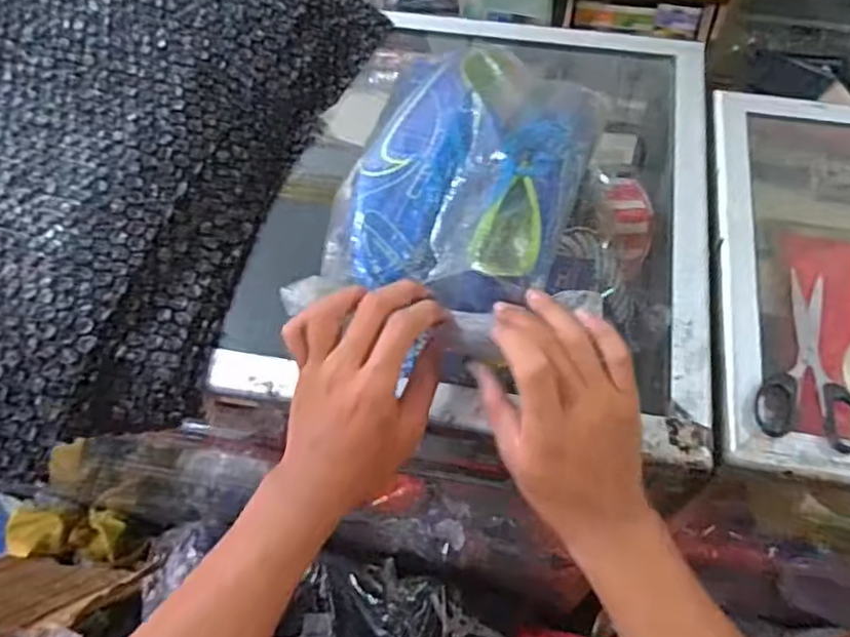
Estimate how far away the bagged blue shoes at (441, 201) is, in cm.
51.1
